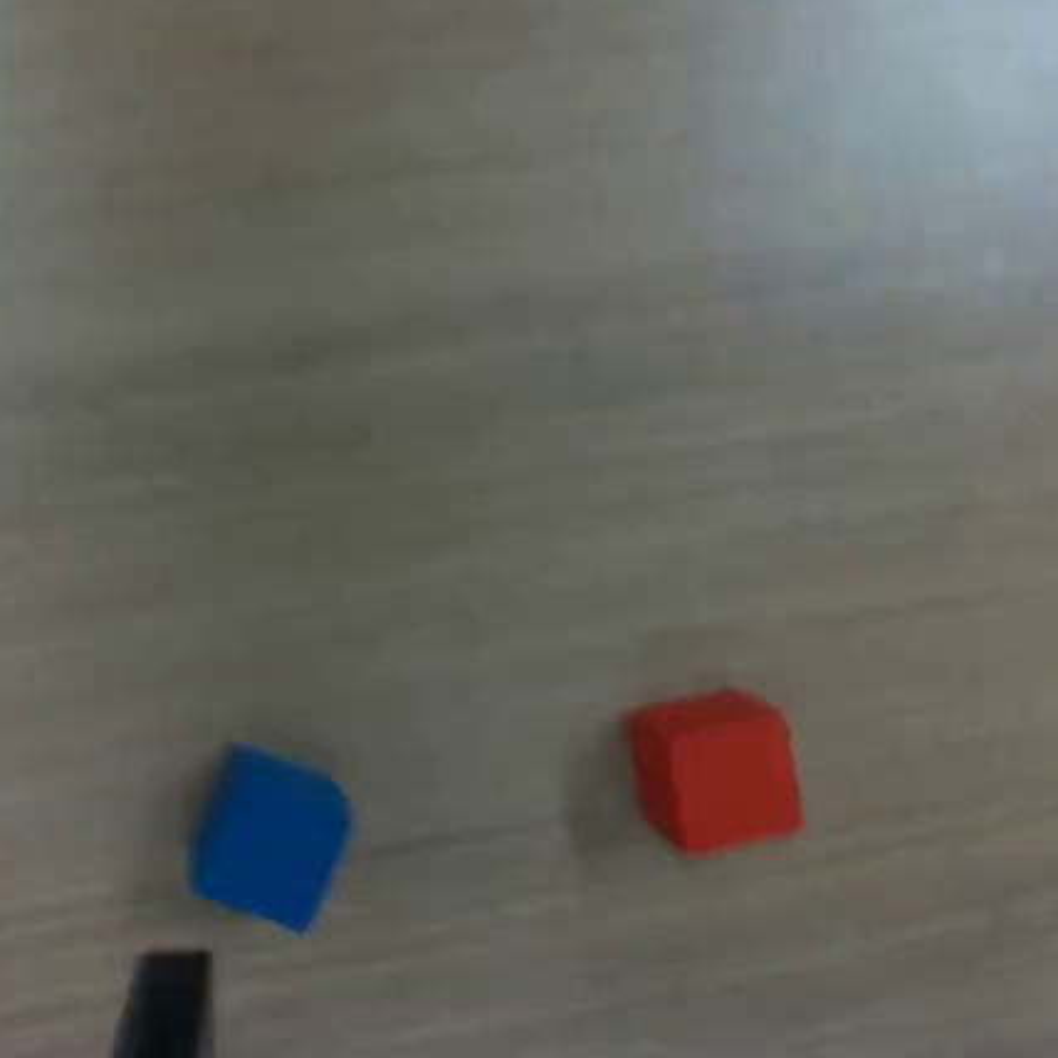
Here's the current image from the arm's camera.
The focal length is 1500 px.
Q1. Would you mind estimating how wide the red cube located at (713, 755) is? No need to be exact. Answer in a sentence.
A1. My estimate is 0.03 m.

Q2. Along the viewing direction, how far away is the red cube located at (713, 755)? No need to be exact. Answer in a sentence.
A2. It's about 0.31 m away.

